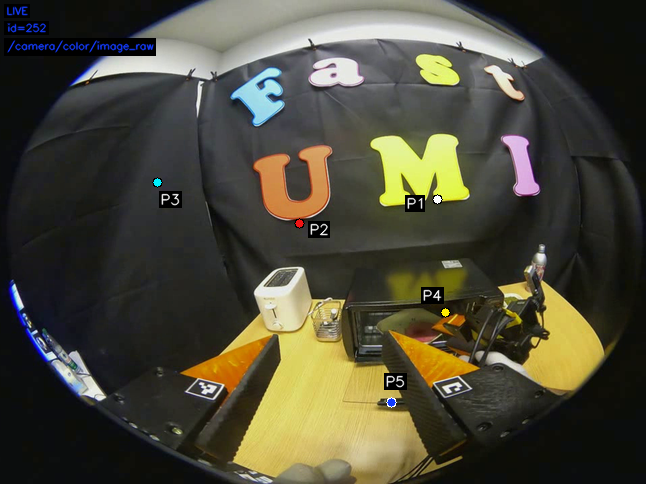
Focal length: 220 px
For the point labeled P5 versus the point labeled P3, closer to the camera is the point labeled P5.
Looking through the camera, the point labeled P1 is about 64.7 cm away.
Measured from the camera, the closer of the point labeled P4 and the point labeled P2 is the point labeled P4.
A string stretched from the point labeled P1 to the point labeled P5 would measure 67.8 cm.
